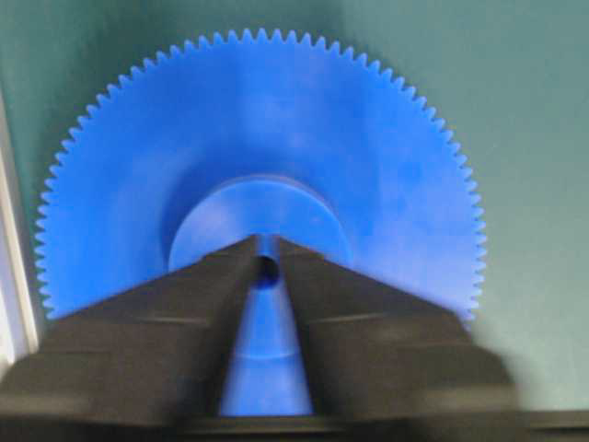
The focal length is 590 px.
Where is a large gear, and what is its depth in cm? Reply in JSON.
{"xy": [236, 137], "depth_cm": 19.1}
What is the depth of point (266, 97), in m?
0.189
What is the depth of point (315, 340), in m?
0.105
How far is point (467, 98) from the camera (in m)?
0.203
